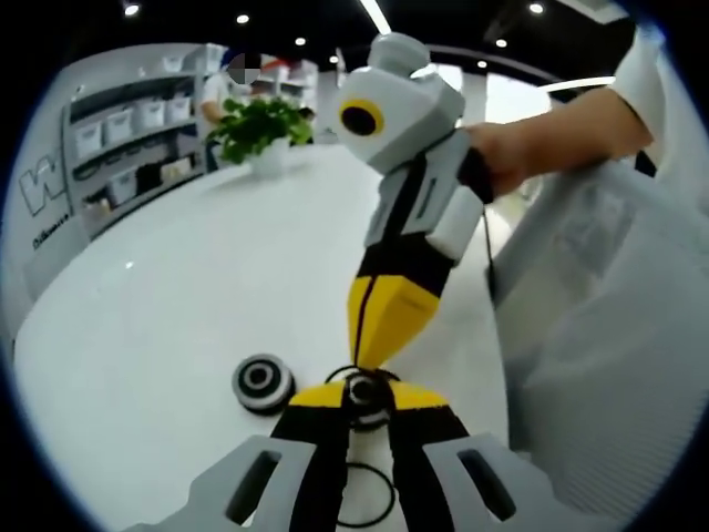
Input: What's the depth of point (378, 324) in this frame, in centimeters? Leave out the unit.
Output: 10
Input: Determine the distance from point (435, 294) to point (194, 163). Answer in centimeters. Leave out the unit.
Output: 293
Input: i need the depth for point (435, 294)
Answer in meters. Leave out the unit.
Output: 0.10
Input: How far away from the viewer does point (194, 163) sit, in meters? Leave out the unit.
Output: 1.94
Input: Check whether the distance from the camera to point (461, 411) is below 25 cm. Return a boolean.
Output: true
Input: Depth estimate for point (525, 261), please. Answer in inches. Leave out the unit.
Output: 9
